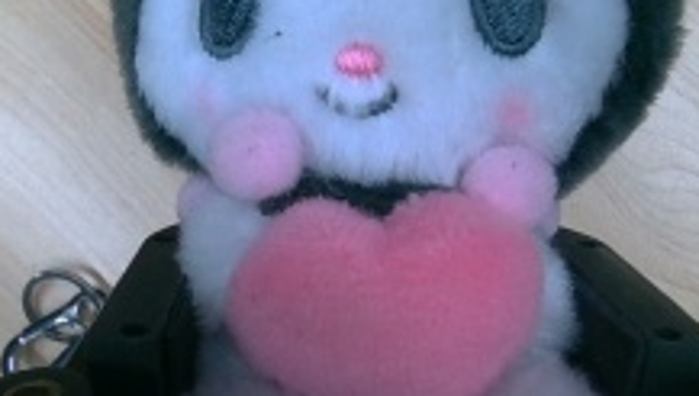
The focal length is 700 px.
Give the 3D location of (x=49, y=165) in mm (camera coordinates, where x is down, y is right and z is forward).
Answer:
(-12, -111, 254)

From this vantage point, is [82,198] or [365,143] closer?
[365,143]

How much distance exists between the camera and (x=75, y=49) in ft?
0.830

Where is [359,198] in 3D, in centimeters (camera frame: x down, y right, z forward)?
(0.0, 0.1, 7.4)

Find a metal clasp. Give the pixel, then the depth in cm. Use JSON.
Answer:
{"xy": [53, 313], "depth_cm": 24.7}

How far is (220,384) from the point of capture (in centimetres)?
7.6

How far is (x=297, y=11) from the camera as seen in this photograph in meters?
0.070

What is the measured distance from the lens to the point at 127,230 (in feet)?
0.837

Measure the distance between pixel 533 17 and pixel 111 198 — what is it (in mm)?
215

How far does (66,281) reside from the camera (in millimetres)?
256

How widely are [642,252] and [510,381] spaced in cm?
20.3

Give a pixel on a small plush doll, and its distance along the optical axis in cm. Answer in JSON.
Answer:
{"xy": [372, 188], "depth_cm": 7.4}

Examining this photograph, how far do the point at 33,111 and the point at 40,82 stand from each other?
11 millimetres

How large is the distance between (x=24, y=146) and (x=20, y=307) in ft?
0.199

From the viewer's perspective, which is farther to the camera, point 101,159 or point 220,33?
point 101,159

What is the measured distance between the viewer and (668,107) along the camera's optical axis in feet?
0.840

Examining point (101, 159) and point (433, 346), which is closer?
point (433, 346)

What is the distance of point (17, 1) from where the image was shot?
0.827ft

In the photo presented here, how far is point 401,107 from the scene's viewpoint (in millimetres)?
71
